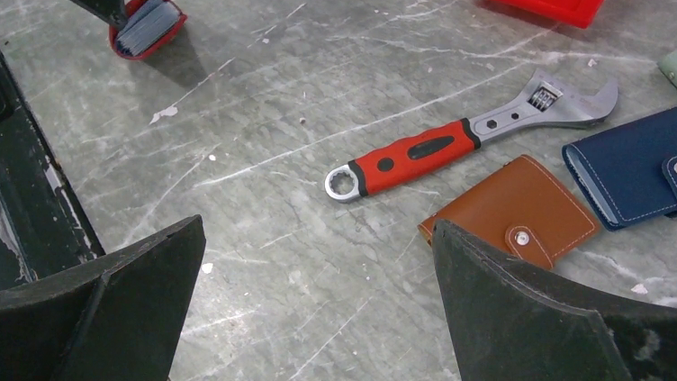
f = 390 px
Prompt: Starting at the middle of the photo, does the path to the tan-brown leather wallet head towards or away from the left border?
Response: away from

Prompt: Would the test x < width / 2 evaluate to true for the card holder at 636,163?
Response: no

